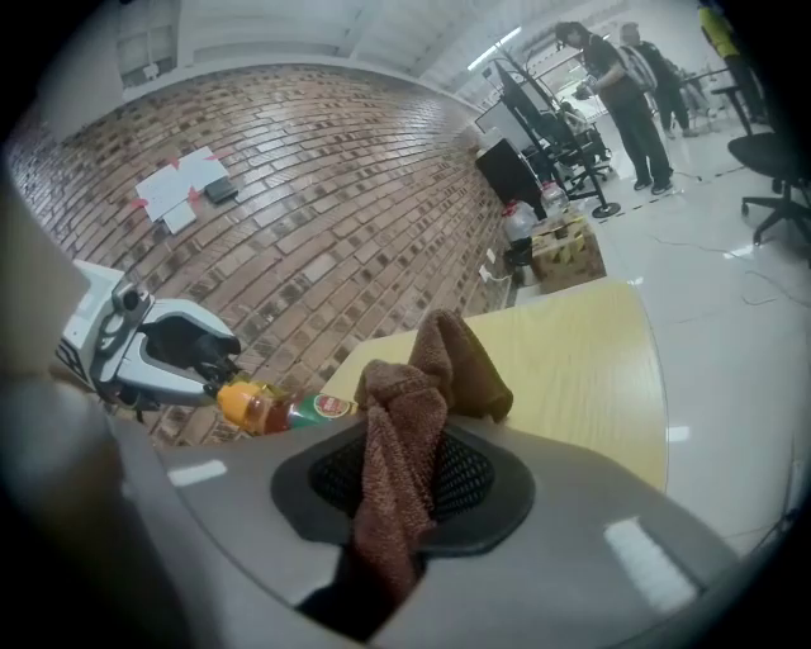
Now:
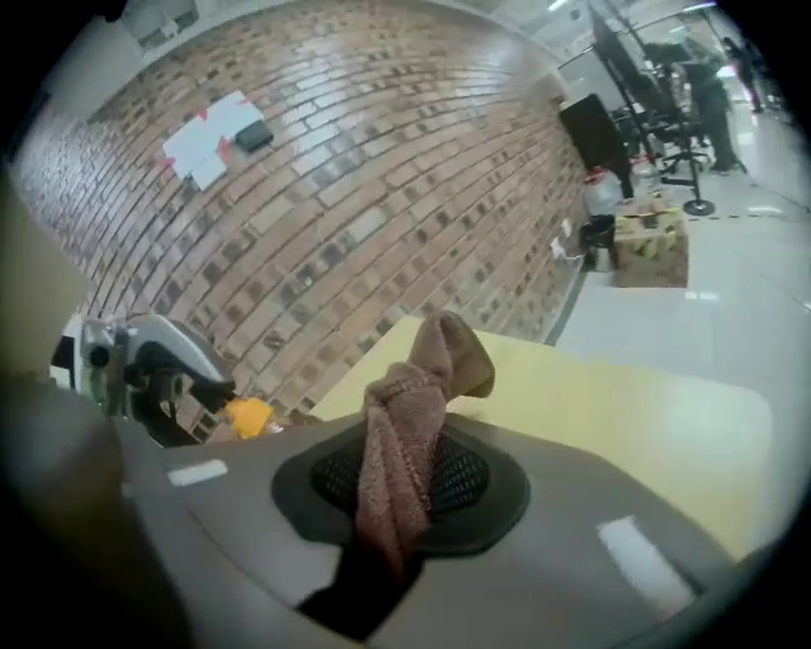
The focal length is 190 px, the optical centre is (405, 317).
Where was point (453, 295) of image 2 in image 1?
[400, 322]
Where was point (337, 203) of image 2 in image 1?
[293, 250]
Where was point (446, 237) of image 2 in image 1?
[388, 274]
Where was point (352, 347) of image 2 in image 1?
[314, 376]
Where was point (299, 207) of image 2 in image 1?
[260, 254]
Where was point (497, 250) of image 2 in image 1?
[432, 281]
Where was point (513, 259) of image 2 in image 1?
[448, 286]
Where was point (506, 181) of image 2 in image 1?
[433, 225]
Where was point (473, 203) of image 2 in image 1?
[407, 245]
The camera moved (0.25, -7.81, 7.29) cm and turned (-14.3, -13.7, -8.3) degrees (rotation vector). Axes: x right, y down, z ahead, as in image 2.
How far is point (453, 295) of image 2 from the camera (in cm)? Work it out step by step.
In image 1: (400, 322)
Lens distortion: small
Without the rotation = (400, 322) rotated by (14.3, 13.7, 8.3) degrees = (449, 276)
Parallax in y = 276 - 295 = -19 px
Pixels from centre = 276 - 317 = -41 px
Depth = (focal length × move down - pixels from centre × move ahead) / parallax = (190 × (-7.81) - (-41) × 7.29) / (-19) = (-1483.9 - (-298.89)) / (-19) = -1185.01 / (-19) = 62.4 cm
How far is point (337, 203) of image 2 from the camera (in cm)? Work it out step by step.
In image 1: (293, 250)
Lens distortion: too large to triangulate
Depth ≈ 45.5 cm
